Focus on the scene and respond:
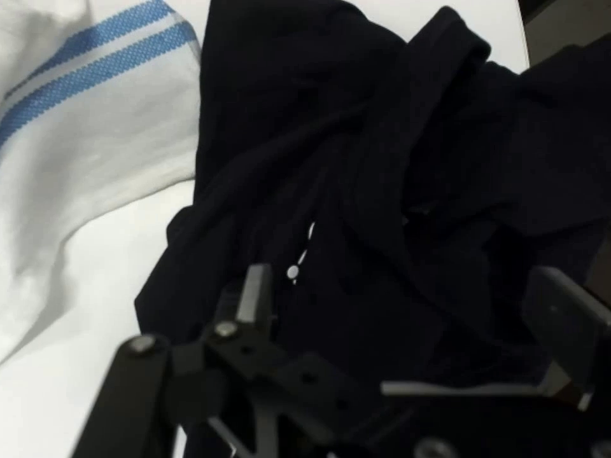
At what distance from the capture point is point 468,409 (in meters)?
0.09

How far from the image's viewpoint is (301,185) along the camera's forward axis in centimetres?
25.2

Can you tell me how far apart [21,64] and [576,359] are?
24.1 cm

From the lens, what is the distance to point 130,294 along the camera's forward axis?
0.28 metres

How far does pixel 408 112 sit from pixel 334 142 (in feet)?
0.18

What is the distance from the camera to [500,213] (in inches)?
7.73

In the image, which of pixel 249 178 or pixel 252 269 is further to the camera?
pixel 249 178

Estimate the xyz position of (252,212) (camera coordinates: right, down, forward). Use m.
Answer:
(-0.029, -0.009, 0.252)

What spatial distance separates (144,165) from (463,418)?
230 mm

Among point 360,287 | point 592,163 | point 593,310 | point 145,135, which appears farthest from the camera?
point 145,135

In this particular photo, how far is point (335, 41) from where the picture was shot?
251 millimetres

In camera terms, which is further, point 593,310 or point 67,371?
point 67,371

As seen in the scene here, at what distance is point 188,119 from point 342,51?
93mm

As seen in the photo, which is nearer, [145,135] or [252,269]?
[252,269]

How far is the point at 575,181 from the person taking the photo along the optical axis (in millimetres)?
193

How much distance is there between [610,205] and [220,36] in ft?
0.66

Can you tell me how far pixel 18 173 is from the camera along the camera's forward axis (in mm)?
228

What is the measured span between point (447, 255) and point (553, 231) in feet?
0.15

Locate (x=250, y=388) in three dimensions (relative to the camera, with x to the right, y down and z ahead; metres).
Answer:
(-0.012, 0.034, 0.099)

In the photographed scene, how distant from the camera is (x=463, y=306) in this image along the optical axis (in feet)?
0.69

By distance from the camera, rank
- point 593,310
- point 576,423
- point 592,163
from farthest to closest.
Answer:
point 592,163
point 593,310
point 576,423

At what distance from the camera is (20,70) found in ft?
0.69

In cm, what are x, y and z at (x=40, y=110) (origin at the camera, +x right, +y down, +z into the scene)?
(-12.6, -5.7, 22.4)
